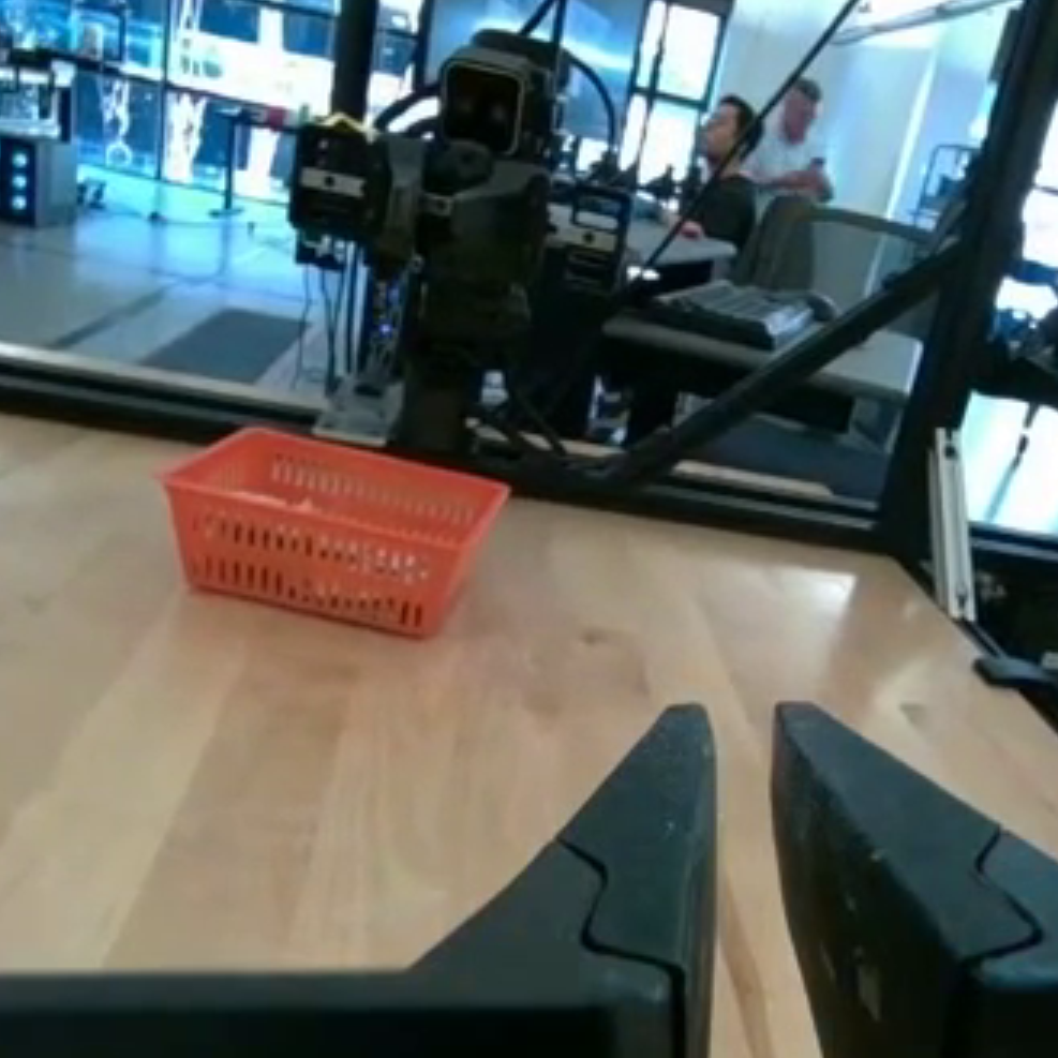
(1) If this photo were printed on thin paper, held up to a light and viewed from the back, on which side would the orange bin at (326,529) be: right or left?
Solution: right
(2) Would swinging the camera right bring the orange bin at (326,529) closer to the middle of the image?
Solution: no
